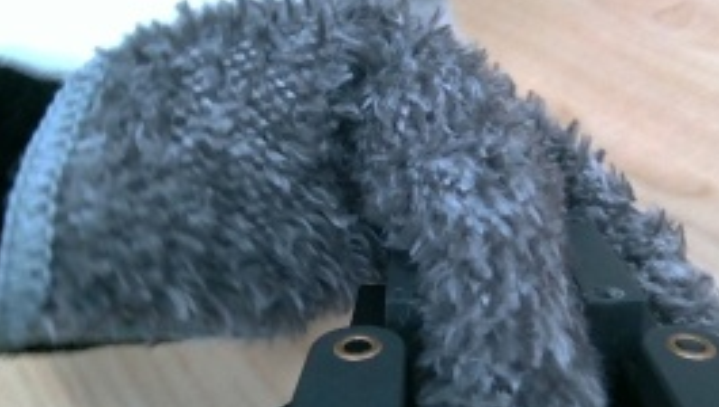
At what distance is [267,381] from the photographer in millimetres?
171

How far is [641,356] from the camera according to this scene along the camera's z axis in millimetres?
67

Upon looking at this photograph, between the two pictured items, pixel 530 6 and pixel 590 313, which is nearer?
pixel 590 313

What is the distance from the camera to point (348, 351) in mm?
75

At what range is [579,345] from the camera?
0.229 feet

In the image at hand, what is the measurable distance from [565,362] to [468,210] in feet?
0.08

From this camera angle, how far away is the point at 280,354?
0.571 ft

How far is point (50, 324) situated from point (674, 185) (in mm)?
158

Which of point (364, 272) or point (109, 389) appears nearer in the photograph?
point (364, 272)

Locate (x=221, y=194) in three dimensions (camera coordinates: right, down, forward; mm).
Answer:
(-22, -1, 101)

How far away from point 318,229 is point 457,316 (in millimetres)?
39

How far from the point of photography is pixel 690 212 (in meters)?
0.16

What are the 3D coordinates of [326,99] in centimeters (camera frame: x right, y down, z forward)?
(-0.5, -1.8, 10.2)

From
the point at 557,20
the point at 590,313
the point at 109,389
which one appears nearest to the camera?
the point at 590,313

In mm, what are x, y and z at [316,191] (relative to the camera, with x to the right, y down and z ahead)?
(-7, -2, 104)

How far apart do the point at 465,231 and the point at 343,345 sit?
0.071ft

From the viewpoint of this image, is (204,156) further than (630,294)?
Yes

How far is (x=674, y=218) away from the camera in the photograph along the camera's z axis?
0.16 metres

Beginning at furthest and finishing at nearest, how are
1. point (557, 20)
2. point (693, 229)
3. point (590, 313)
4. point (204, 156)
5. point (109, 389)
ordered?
point (557, 20), point (109, 389), point (693, 229), point (204, 156), point (590, 313)

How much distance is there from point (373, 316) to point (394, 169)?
0.073 ft

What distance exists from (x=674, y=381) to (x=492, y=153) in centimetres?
4.0

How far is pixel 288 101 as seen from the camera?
0.10 metres

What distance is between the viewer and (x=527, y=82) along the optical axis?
0.657ft
